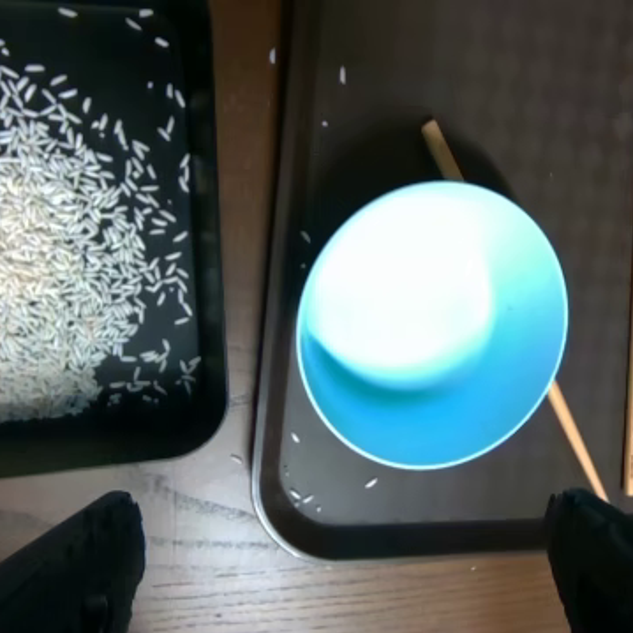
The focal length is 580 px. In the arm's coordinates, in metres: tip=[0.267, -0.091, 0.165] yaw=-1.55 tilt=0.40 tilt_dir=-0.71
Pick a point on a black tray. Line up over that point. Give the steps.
Black tray: pixel (519, 71)
Spot straight below the gripper: (234, 332)
Offset right in the picture ≈ 0.136 m
Offset up in the picture ≈ 0.122 m
Picture right, in the arm's axes = (cos(yaw), sin(yaw)) = (cos(-1.55), sin(-1.55)) = (0.021, -1.000)
Picture up, in the arm's axes = (-sin(yaw), cos(yaw)) = (1.000, 0.021)
Move = offset right × picture right + offset up × picture up = 0.136 × (0.021, -1.000) + 0.122 × (1.000, 0.021) = (0.125, -0.133) m
Target = tip + move = (0.267, -0.091) + (0.125, -0.133) = (0.392, -0.224) m
Length of the move = √(0.125² + (-0.133)²) = 0.183 m
Already lined up (within 0.02 m)? 0.183 ≥ 0.02, so no
